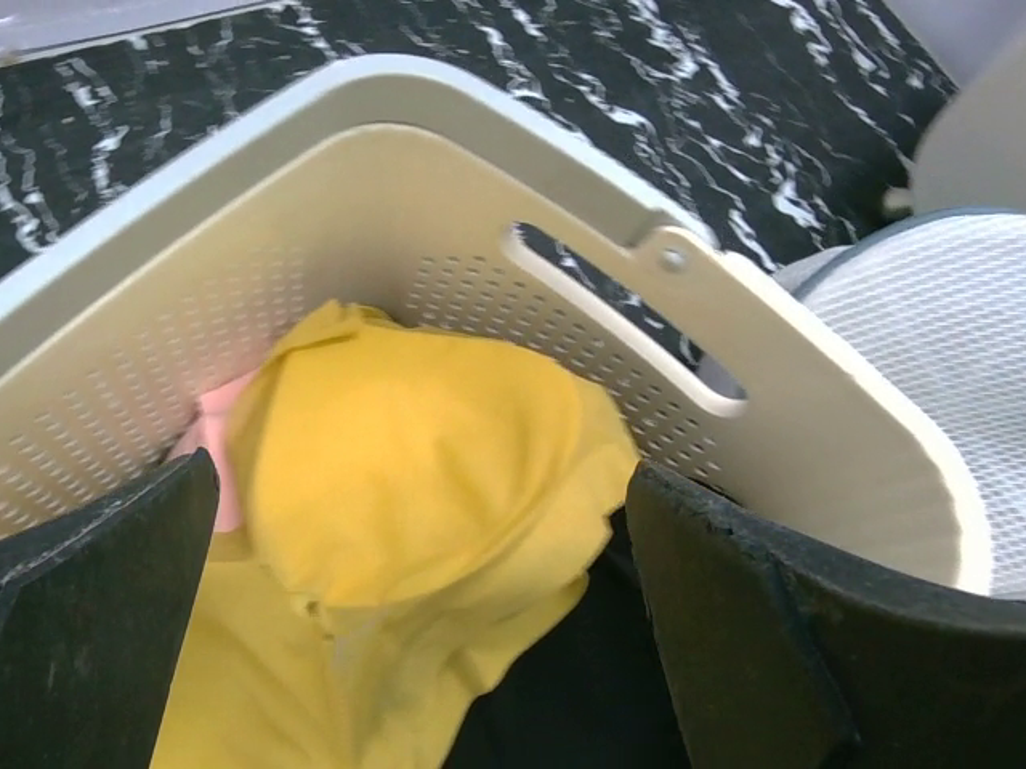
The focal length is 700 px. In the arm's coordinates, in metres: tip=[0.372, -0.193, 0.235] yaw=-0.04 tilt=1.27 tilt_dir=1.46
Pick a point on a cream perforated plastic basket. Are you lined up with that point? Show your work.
Cream perforated plastic basket: at (401, 209)
Spot straight below the gripper: (375, 536)
Gap right in the picture: about 0.010 m
Gap up in the picture: about 0.136 m
Picture right, in the arm's axes = (cos(yaw), sin(yaw)) = (cos(-0.04), sin(-0.04)) = (0.999, -0.040)
Picture up, in the arm's axes = (-sin(yaw), cos(yaw)) = (0.040, 0.999)
Move = gap right * picture right + gap up * picture up = 0.010 * (0.999, -0.040) + 0.136 * (0.040, 0.999) = (0.015, 0.135) m
Target = tip + move = (0.372, -0.193) + (0.015, 0.135) = (0.387, -0.058) m
Distance to move = sqrt(0.015^2 + 0.135^2) = 0.136 m
Lined up (within 0.02 m)? 0.136 >= 0.02, so no
